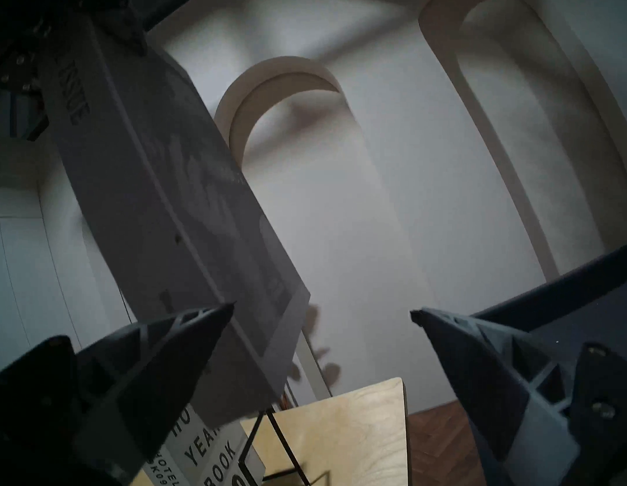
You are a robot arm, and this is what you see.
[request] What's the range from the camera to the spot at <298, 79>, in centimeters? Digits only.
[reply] 163.9
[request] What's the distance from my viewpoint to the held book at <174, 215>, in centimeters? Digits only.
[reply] 12.3
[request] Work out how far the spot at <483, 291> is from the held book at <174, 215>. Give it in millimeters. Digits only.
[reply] 1444
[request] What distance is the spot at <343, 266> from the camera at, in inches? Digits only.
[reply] 63.9
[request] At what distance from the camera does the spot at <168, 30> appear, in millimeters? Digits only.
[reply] 1676
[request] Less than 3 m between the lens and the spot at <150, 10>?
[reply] Yes.
